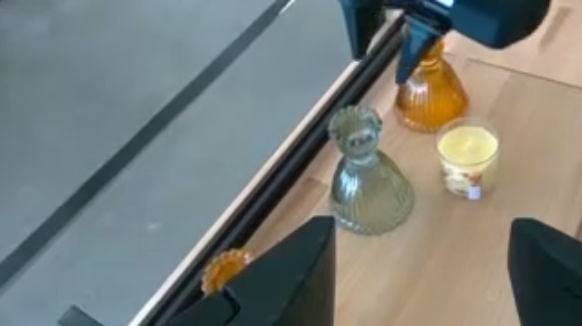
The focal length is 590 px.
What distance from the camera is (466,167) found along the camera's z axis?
0.436 metres

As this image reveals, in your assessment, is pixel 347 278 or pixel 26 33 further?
pixel 26 33

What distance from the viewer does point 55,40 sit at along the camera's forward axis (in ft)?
8.128

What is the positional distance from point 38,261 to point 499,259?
157.1 cm

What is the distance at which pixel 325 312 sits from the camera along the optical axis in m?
0.094

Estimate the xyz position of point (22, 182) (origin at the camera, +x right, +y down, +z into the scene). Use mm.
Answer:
(-831, 57, 1967)

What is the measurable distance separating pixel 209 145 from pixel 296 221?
4.463 feet

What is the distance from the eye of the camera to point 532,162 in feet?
1.531

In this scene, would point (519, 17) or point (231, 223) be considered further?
point (231, 223)

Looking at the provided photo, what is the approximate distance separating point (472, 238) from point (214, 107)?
1616mm

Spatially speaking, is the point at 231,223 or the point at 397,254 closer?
the point at 397,254

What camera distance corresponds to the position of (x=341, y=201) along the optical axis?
463mm

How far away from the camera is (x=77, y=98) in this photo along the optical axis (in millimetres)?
2193

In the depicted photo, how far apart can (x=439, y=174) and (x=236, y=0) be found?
2.038m

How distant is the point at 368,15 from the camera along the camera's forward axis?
0.407 meters

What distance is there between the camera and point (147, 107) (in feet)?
6.795

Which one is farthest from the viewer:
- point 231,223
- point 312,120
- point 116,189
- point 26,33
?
point 26,33

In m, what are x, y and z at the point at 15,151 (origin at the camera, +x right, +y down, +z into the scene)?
(-0.903, -0.042, 2.078)

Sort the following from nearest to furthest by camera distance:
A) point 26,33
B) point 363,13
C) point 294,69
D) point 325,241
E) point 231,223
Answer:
point 325,241, point 363,13, point 231,223, point 294,69, point 26,33

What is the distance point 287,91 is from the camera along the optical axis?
1952 millimetres

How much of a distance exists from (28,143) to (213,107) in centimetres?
63.8

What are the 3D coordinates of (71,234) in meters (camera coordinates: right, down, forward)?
(-0.614, 0.201, 1.770)

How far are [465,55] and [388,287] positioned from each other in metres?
0.316
